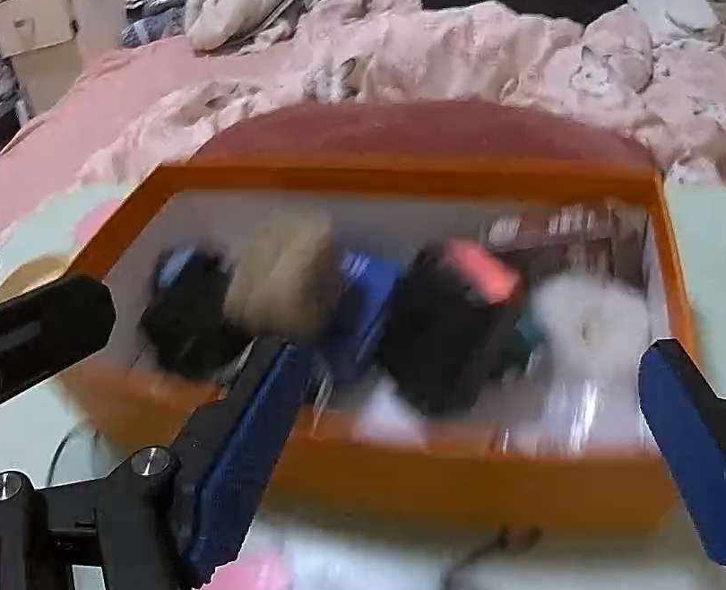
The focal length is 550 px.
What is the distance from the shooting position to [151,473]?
0.252ft

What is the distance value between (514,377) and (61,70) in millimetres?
1543

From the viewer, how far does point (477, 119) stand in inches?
14.62

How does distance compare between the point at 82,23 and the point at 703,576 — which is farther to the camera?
the point at 82,23

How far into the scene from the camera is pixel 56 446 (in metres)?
0.238

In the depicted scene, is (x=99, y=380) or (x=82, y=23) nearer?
(x=99, y=380)

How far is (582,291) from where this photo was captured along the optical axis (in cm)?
19.7

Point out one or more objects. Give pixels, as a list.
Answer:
- bed (131, 107)

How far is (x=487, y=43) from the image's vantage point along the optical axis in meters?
0.526

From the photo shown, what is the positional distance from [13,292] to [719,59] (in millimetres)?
964

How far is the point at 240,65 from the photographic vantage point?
1.047 metres

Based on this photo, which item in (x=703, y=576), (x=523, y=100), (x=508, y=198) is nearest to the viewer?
(x=703, y=576)

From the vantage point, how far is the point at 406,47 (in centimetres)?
54.0

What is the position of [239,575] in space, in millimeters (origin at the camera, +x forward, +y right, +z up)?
(185, -50, -106)

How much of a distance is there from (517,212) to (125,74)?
47.26 inches

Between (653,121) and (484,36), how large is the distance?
203 millimetres

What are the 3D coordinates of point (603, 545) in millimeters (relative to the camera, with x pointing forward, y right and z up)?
(166, 78, -91)

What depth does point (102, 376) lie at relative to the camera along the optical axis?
182 mm
